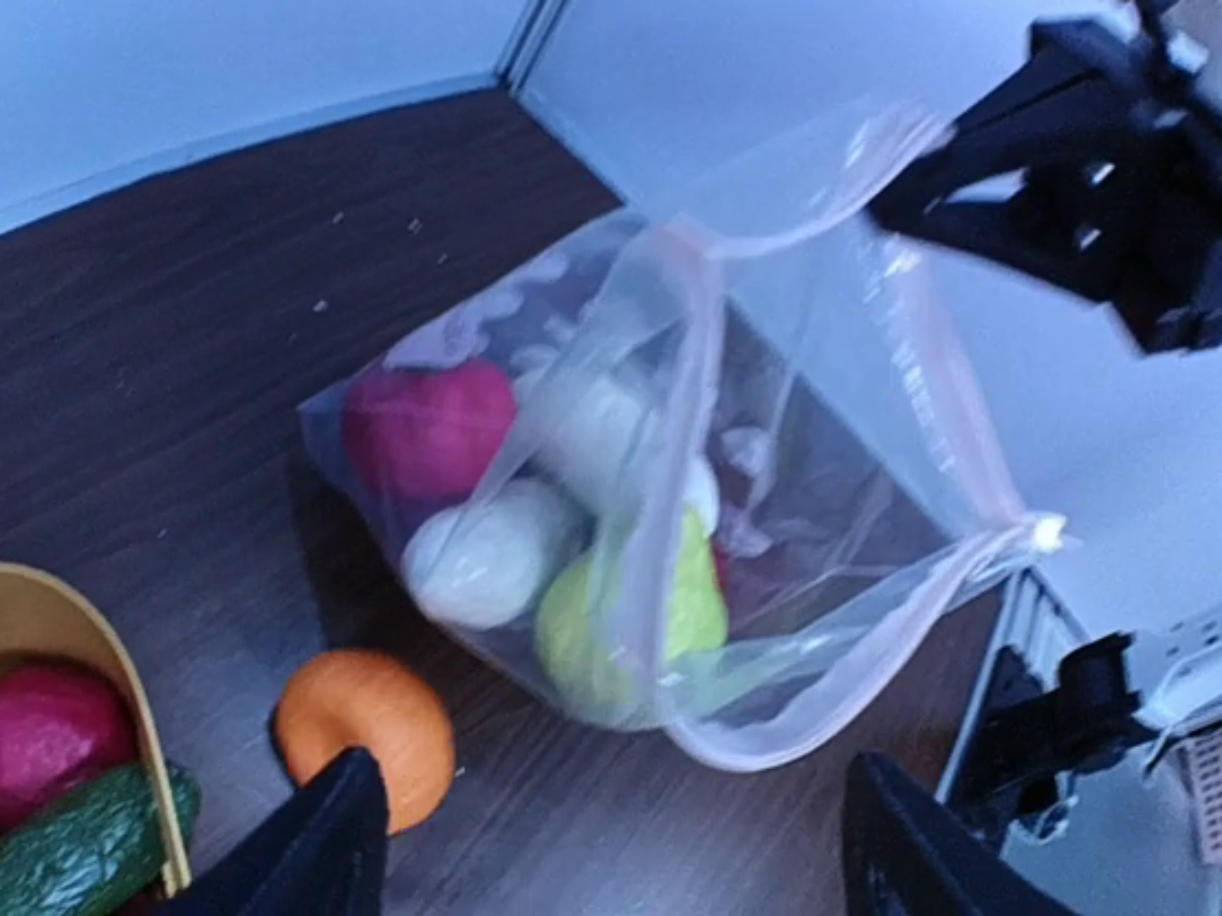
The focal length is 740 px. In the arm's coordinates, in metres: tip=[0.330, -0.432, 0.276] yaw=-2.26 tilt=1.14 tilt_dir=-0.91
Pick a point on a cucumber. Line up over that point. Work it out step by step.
Cucumber: at (86, 851)
Going straight down, the gripper lands at: (352, 852)
Error right in the picture ≈ -0.100 m
Error up in the picture ≈ -0.024 m
Picture right, in the arm's axes = (cos(yaw), sin(yaw)) = (cos(-2.26), sin(-2.26)) = (-0.636, -0.772)
Picture up, in the arm's axes = (-sin(yaw), cos(yaw)) = (0.772, -0.636)
Move = error right × picture right + error up × picture up = -0.100 × (-0.636, -0.772) + (-0.024) × (0.772, -0.636) = (0.045, 0.092) m
Goal = tip + move = (0.330, -0.432) + (0.045, 0.092) = (0.375, -0.340) m
Distance to move = √(0.045² + 0.092²) = 0.102 m
Lined up before the move (within 0.02 m)? 0.102 ≥ 0.02, so no
